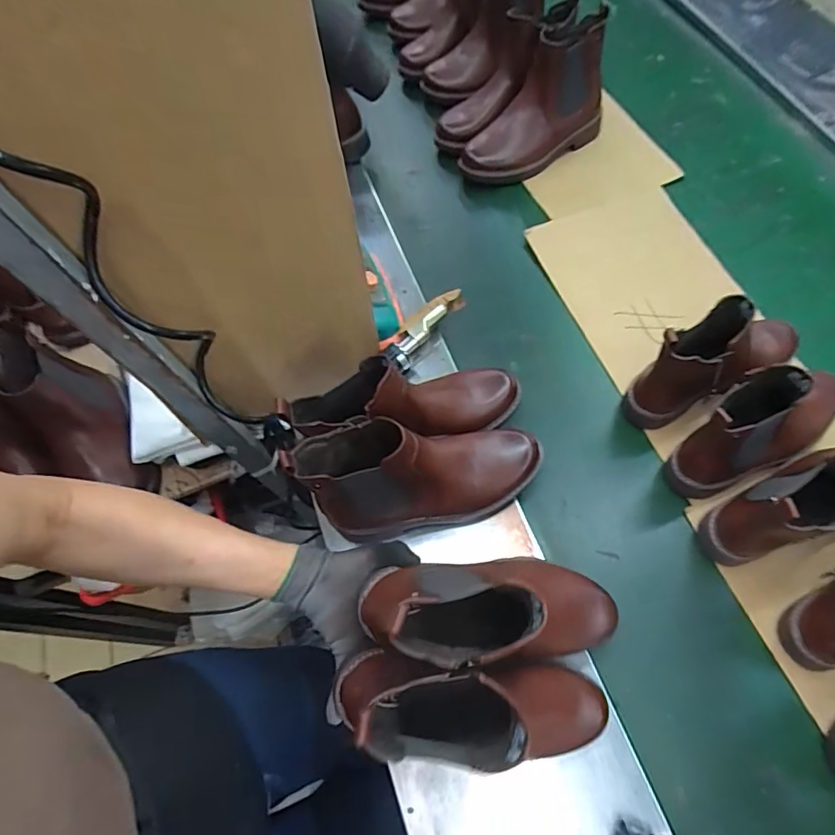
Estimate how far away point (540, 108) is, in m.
0.782
